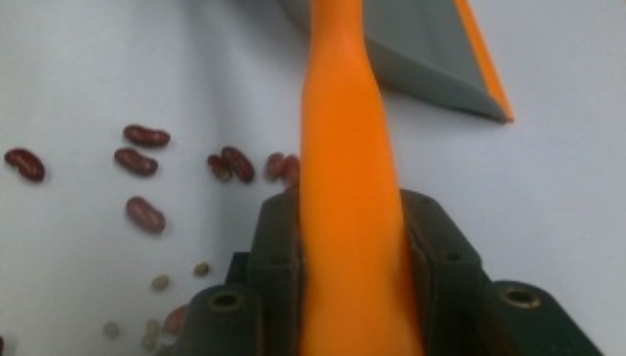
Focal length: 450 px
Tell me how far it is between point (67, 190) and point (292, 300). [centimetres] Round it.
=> 12 cm
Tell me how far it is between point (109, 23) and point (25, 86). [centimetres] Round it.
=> 5 cm
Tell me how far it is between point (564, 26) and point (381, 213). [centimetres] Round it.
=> 31 cm
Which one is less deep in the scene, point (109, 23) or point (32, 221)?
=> point (32, 221)
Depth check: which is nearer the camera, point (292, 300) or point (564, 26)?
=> point (292, 300)
